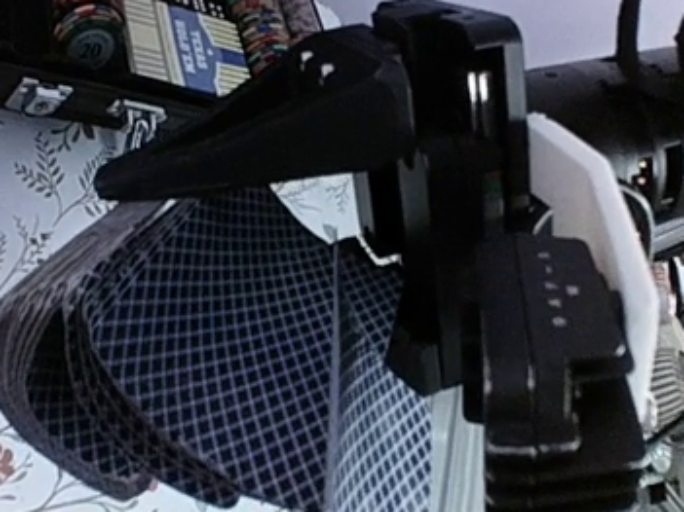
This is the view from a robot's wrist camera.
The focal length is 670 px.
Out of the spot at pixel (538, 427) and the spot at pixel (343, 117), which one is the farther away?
the spot at pixel (343, 117)

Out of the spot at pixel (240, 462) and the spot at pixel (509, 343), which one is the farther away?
the spot at pixel (240, 462)

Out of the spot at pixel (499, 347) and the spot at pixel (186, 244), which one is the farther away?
the spot at pixel (186, 244)

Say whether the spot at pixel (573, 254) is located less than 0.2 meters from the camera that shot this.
yep

